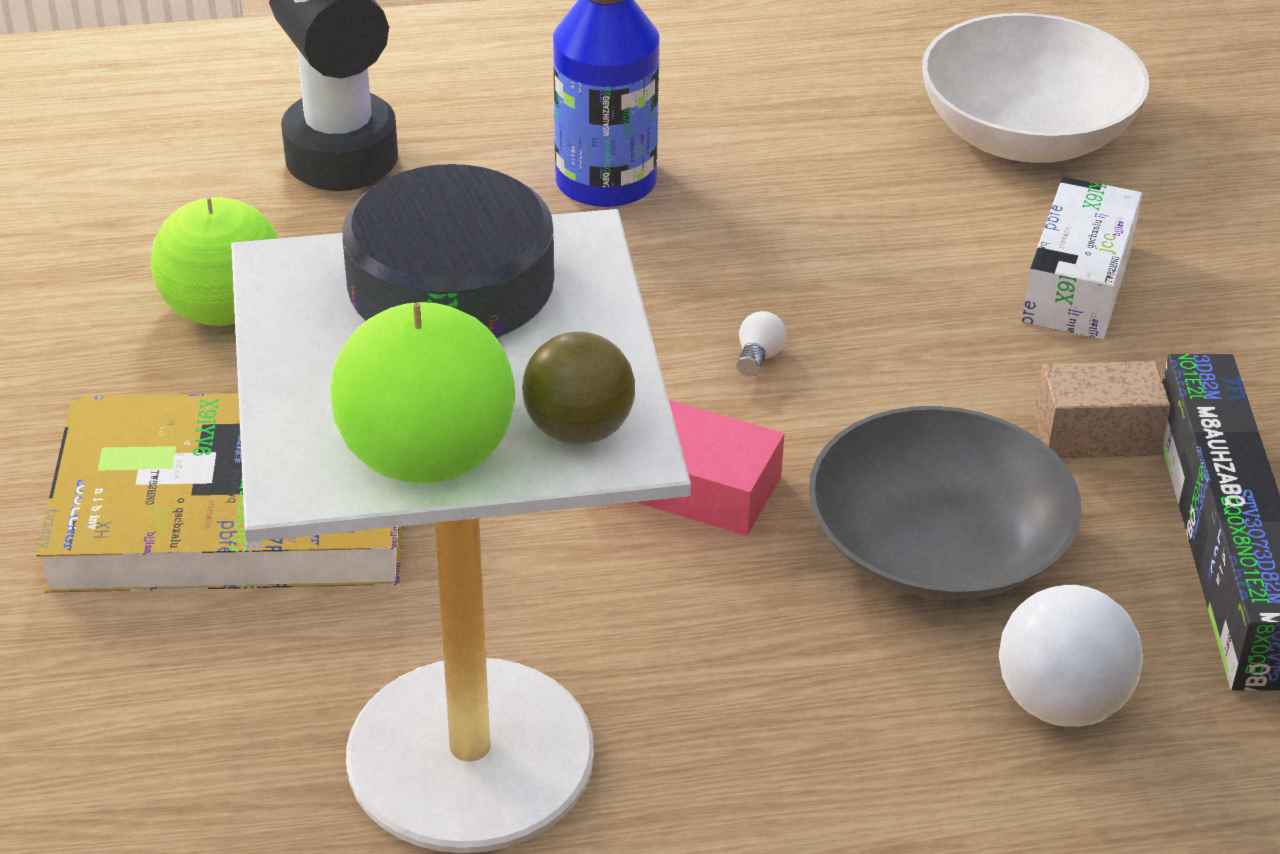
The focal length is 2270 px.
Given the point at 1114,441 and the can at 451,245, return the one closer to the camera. the can at 451,245
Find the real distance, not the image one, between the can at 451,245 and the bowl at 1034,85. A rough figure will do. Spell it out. seventy centimetres
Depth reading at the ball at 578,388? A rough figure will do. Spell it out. eighty-three centimetres
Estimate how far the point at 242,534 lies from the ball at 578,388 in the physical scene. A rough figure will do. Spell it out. thirty-six centimetres
